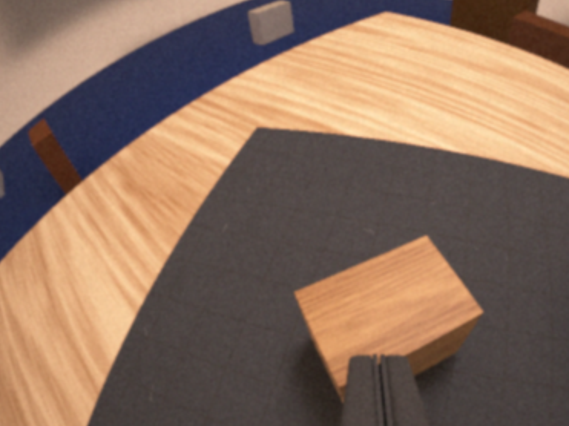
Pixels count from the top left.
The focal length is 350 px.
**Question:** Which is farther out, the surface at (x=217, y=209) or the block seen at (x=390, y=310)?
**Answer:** surface at (x=217, y=209)

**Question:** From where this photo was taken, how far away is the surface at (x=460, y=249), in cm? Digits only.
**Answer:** 18.7

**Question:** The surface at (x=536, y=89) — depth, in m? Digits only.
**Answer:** 0.302

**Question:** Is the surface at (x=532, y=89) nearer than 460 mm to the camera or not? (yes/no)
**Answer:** yes

